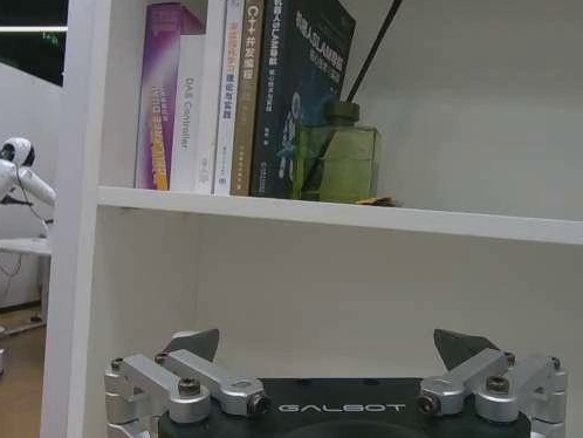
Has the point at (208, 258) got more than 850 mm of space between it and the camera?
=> no
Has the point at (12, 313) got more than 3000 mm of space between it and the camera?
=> yes
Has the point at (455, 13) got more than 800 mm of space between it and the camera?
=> no
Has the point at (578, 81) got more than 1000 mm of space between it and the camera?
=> no
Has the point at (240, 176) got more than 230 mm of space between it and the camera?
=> yes
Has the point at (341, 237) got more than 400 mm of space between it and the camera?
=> yes
